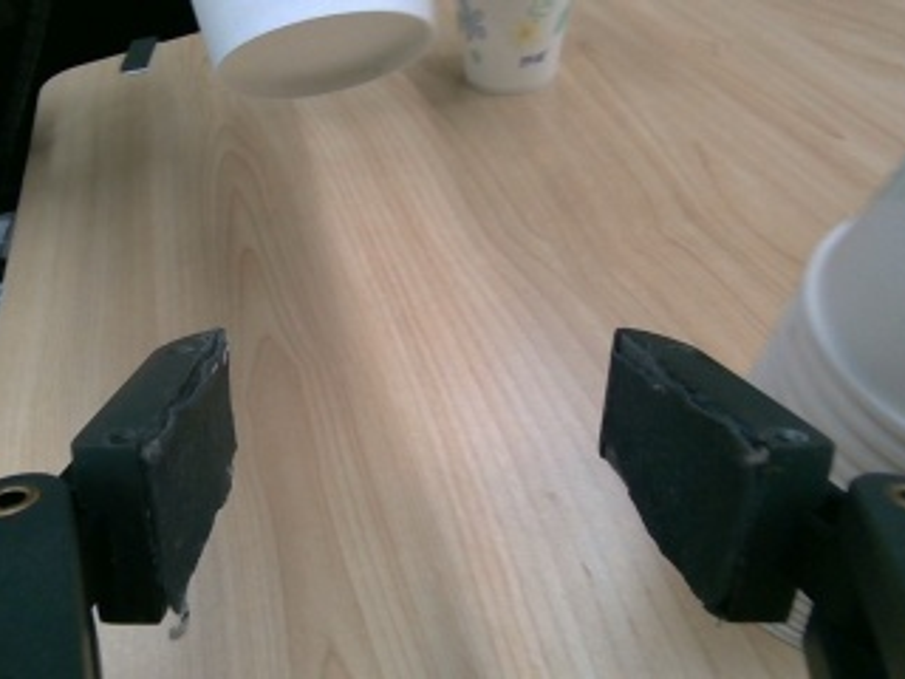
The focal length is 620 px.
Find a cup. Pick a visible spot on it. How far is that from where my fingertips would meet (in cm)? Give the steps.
Where the fingertips would meet: pixel (417, 374), depth: about 11.2 cm
Cup: pixel (513, 29), depth: about 31.6 cm
Ahead = object depth - fingertip depth = 31.6 - 11.2 = 20.4 cm
Right of the fingertips: about 6.6 cm
Down from the fingertips: about -16.6 cm
Distance = sqrt(ahead^2 + right^2 + down^2) = sqrt(20.4^2 + 6.6^2 + (-16.6)^2) = 27.1 cm
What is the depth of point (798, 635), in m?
0.160
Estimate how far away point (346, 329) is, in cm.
25.6
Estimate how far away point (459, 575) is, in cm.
18.8
